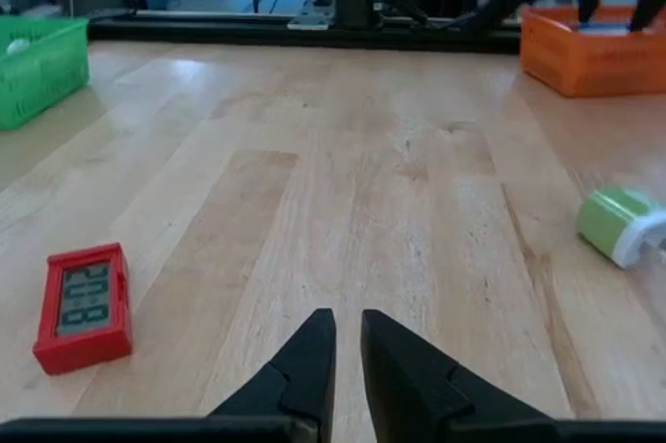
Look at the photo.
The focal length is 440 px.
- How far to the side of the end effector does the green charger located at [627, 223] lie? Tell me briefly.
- From here, 5.7 in to the right.
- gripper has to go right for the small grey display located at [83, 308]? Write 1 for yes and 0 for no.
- 0
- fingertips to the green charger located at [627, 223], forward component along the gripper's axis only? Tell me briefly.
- Around 4.1 in forward.
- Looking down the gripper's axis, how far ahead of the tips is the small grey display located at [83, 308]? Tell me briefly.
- 2.8 in ahead.
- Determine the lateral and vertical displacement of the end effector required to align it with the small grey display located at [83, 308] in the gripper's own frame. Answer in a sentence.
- The gripper should go 4.2 in to the left and 1.3 in down.
